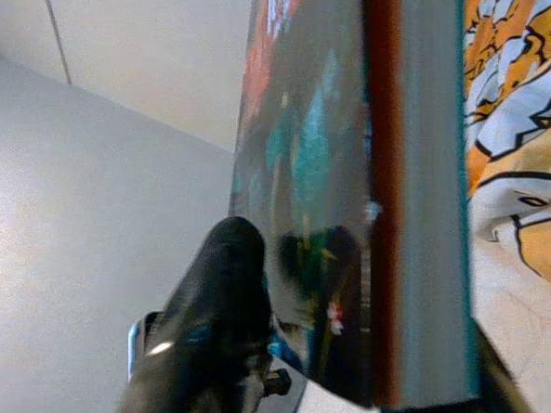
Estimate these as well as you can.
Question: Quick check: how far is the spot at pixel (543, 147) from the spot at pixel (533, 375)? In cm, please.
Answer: Best guess: 19.5cm.

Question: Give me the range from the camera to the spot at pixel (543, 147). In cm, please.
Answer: Around 31.1cm.

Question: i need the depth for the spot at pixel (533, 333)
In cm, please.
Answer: 33.9cm or so.

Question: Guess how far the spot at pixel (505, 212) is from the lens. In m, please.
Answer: That's 0.351m.

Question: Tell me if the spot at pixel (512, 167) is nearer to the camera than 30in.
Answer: Yes.

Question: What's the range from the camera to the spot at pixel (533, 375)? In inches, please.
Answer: 12.7in from the camera.

